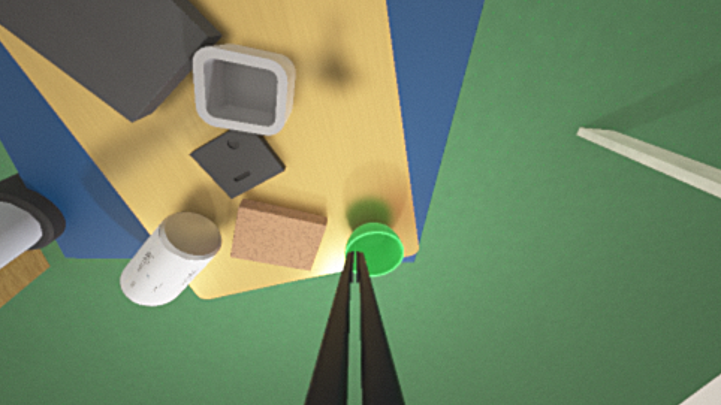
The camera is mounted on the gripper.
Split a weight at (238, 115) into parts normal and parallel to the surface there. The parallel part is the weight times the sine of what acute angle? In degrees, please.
About 88 degrees
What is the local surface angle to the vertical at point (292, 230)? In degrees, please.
About 90 degrees
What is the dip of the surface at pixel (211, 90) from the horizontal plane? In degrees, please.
About 89 degrees
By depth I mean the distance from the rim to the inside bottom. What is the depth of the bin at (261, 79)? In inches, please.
About 2 in
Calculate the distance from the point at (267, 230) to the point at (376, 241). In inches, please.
About 6 in
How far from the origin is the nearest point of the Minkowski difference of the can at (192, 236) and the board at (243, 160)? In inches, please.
About 2 in
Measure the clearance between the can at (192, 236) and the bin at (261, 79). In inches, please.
About 6 in
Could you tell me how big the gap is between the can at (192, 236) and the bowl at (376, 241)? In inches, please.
About 6 in
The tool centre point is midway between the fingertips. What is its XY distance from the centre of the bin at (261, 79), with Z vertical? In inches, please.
About 4 in
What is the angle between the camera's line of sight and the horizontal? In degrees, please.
About 56 degrees
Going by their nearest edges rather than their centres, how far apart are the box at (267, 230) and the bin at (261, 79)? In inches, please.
About 5 in
